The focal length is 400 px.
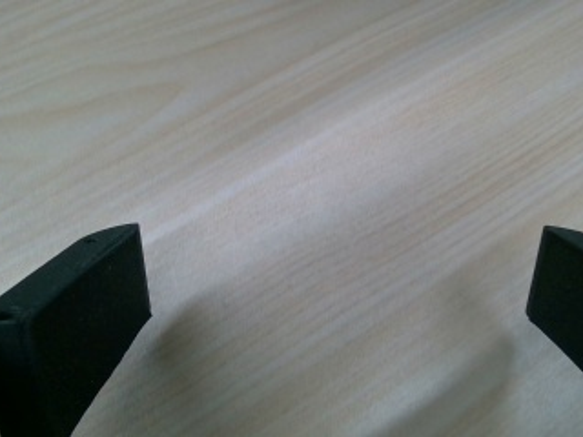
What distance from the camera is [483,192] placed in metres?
0.156

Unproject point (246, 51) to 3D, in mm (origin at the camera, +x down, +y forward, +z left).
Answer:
(-82, 196, 22)

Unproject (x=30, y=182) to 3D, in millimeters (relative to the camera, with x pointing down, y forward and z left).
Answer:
(-14, 161, 105)

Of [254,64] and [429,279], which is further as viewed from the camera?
[254,64]

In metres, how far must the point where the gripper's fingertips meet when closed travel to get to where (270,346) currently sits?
0.042

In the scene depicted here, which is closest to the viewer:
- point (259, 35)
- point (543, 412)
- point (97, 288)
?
point (97, 288)

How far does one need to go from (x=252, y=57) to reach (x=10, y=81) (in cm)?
11.5

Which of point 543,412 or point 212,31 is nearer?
point 543,412

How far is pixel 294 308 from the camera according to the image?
13.5 centimetres

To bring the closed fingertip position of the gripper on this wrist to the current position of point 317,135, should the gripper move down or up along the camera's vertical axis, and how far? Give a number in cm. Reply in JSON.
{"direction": "up", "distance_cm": 4.3}

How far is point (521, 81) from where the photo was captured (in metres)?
0.186

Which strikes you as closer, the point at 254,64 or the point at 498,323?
the point at 498,323

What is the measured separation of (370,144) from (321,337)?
0.084 metres

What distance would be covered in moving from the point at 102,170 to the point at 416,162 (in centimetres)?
12.9

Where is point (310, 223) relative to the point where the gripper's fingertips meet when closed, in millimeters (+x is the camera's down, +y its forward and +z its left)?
(-6, 37, 5)

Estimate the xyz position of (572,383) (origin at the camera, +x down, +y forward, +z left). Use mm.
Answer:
(52, 122, -90)

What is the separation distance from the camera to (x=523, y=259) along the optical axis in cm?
14.2

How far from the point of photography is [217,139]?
170 millimetres

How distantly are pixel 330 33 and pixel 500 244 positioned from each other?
133 millimetres

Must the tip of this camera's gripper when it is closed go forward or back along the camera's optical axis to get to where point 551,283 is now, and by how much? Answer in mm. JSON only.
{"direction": "back", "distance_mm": 26}

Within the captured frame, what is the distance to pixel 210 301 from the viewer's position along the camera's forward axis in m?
0.137

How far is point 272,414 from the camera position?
11.9cm

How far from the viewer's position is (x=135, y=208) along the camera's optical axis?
15.4 centimetres

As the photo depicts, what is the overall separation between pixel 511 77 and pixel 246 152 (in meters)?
0.132

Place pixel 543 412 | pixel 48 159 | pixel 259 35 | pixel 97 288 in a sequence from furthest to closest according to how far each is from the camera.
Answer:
pixel 259 35 → pixel 48 159 → pixel 543 412 → pixel 97 288

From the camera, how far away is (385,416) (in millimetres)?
119
